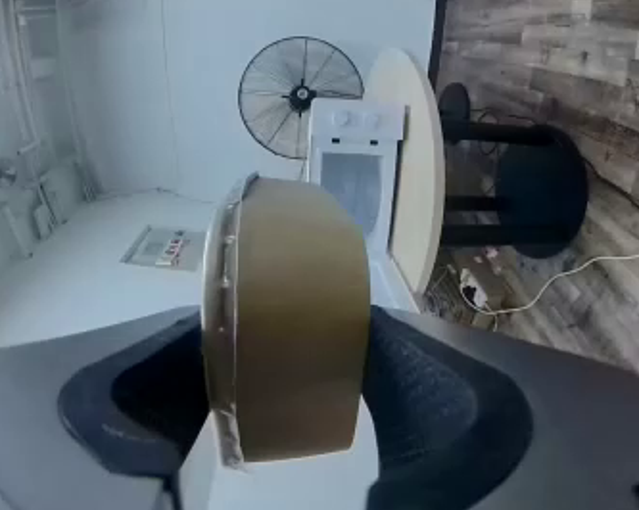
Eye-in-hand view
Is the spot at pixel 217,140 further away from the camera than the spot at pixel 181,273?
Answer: yes
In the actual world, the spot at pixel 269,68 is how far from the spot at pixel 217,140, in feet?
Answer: 2.8
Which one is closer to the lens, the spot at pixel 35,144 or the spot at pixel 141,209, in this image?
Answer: spot at pixel 35,144
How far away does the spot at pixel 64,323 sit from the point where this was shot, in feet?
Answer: 4.3
